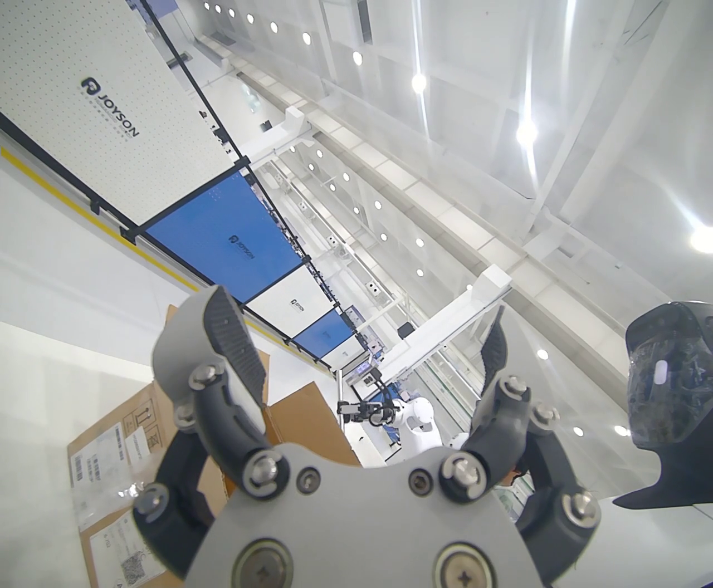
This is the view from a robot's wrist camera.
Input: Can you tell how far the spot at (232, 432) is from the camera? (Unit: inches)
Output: The range from the camera to the spot at (232, 432) is 2.6 in.
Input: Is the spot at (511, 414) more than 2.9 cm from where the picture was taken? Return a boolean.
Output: True
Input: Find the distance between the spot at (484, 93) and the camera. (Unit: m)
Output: The camera sees the spot at (484, 93) at a depth of 4.364 m.
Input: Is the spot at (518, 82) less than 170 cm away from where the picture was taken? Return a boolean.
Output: False
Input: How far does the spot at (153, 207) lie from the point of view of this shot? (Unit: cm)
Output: The range from the camera to the spot at (153, 207) is 200.9 cm.
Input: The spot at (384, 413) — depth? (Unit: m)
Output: The depth of the spot at (384, 413) is 0.743 m.
